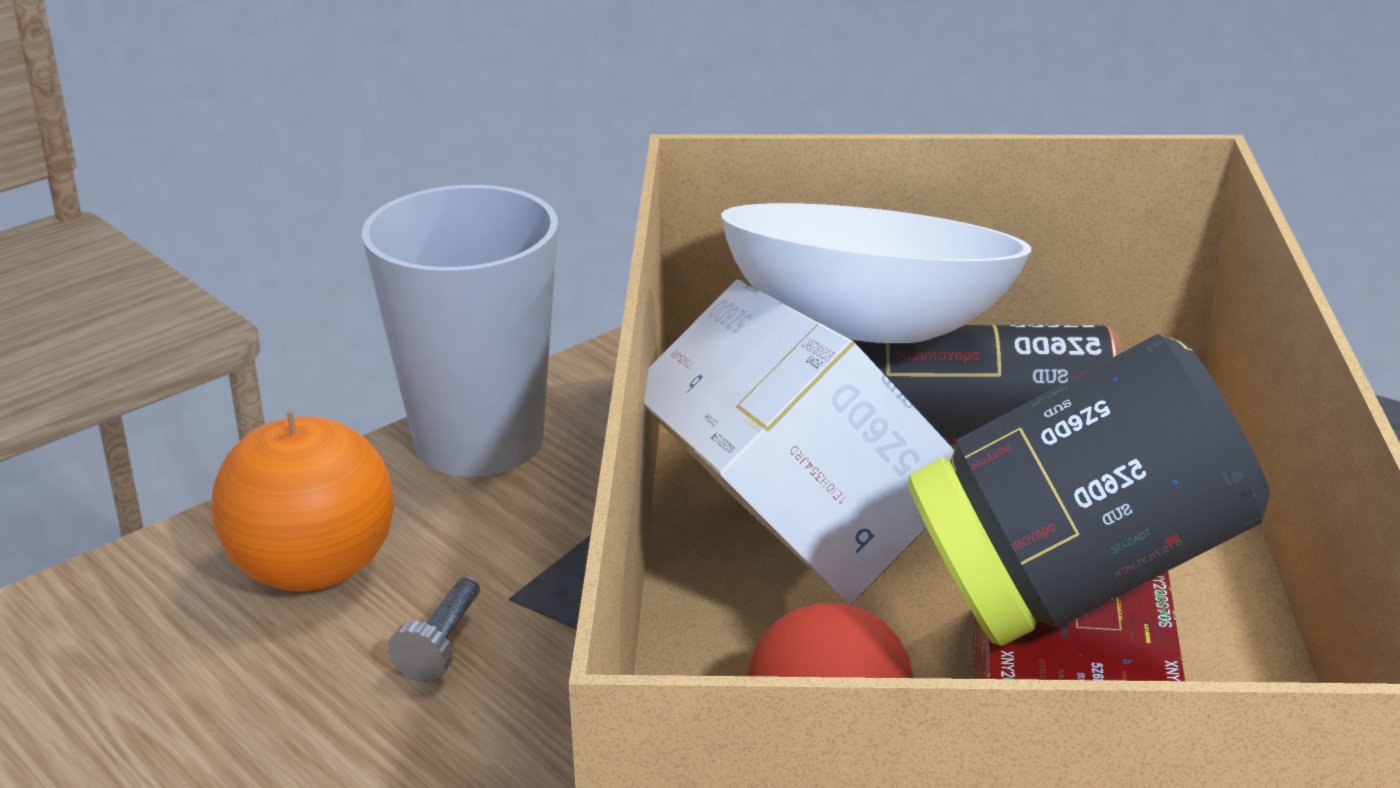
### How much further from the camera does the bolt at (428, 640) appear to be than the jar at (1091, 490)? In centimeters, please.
14.1 centimetres

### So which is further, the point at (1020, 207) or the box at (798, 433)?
The point at (1020, 207)

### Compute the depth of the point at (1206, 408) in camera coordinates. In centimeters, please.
56.6 centimetres

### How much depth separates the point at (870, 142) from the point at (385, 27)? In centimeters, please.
317.0 centimetres

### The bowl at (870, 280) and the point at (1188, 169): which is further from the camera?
The point at (1188, 169)

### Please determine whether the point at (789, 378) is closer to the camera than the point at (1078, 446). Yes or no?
No

